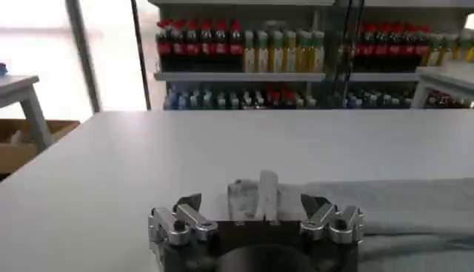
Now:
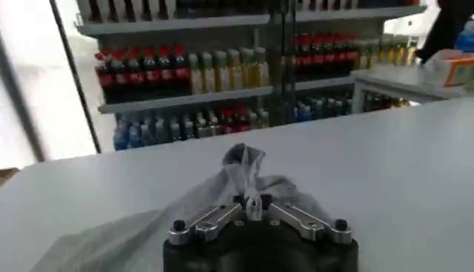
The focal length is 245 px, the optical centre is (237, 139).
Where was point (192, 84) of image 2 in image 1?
[244, 62]
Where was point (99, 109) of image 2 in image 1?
[155, 75]
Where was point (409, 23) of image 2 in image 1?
out of view
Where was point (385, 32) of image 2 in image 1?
[466, 26]
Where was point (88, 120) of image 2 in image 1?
[144, 84]
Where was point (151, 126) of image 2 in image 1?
[199, 98]
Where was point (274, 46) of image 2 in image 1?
[334, 31]
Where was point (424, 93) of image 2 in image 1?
out of view
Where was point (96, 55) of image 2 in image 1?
[158, 24]
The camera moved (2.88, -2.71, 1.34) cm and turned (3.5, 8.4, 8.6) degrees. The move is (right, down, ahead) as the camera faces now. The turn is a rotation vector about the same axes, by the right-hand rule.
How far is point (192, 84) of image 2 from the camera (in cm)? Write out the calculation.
Same point in image 1: (244, 62)
Lens distortion: small
Without the rotation = (244, 62) rotated by (-3.5, -8.4, -8.6) degrees = (198, 80)
Shift in x = 198 - 192 = 6 px, too small to triangulate
Depth by eye ≈ 125.8 cm
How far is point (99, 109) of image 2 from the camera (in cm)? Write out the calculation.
Same point in image 1: (155, 75)
Lens distortion: small
Without the rotation = (155, 75) rotated by (-3.5, -8.4, -8.6) degrees = (106, 103)
Shift in x = 106 - 99 = 7 px, too small to triangulate
Depth by eye ≈ 117.2 cm
